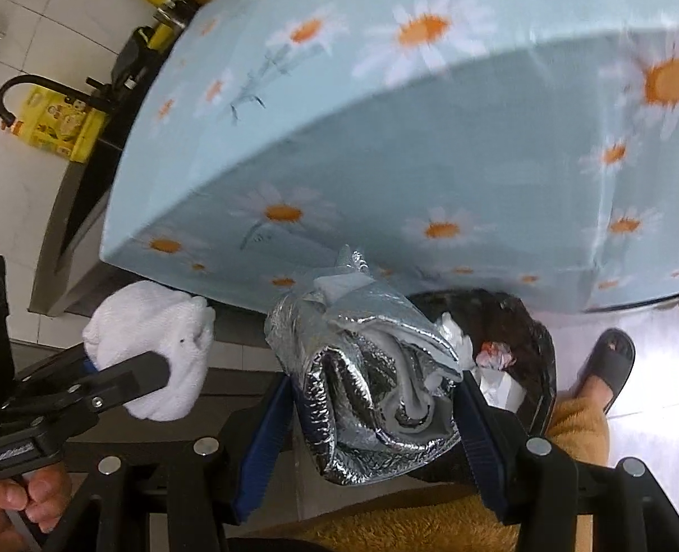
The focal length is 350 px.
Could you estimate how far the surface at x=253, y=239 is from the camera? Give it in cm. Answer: 23.0
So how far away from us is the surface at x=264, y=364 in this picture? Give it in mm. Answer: 1063
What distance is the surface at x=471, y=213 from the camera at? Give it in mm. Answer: 185
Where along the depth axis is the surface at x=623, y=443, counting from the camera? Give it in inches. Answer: 22.3
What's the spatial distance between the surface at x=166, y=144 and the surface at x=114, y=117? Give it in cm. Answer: 54.0
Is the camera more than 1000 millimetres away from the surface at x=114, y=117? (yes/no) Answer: no
